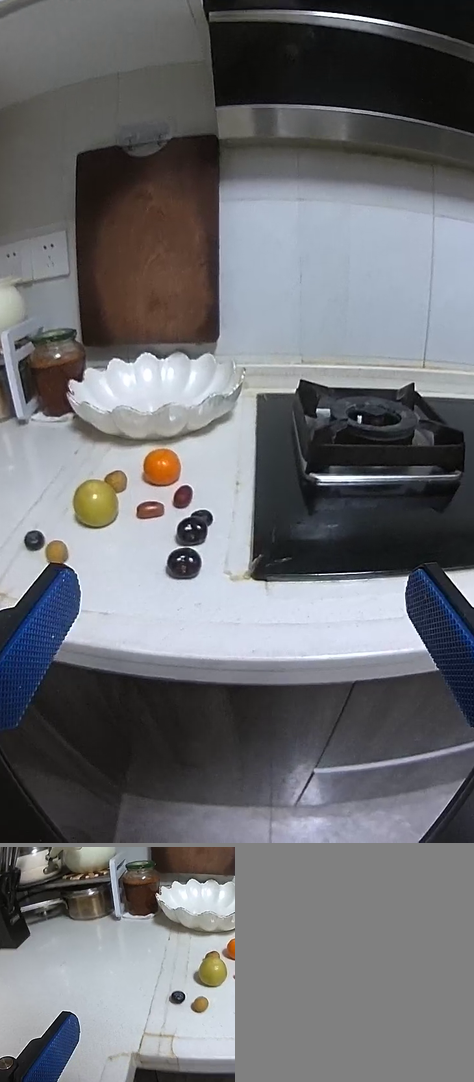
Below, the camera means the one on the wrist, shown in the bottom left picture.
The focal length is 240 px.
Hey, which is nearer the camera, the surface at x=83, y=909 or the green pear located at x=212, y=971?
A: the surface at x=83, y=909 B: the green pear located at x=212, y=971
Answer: B: the green pear located at x=212, y=971
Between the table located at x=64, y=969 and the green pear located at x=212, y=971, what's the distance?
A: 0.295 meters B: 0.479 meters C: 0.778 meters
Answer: A: 0.295 meters
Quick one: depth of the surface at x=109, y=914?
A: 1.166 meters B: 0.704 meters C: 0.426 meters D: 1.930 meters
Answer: B: 0.704 meters
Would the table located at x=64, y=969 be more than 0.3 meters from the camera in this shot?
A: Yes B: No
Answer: A: Yes
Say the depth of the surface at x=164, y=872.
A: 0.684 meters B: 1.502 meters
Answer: A: 0.684 meters
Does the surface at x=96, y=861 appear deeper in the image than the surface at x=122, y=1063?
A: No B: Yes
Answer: B: Yes
